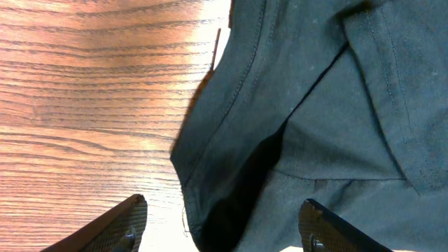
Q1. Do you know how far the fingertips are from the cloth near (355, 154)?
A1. 13.1 centimetres

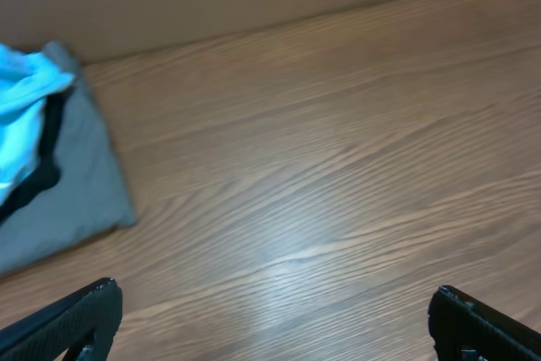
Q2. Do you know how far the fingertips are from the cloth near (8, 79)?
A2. 40.4 centimetres

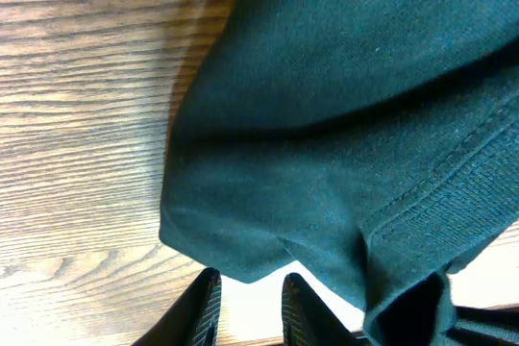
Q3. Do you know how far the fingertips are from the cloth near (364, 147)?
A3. 7.7 centimetres

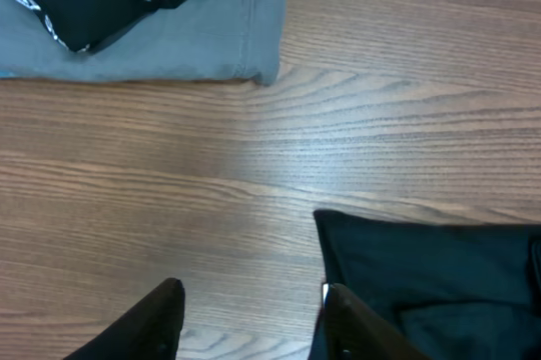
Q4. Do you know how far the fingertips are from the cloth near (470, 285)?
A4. 32.9 centimetres

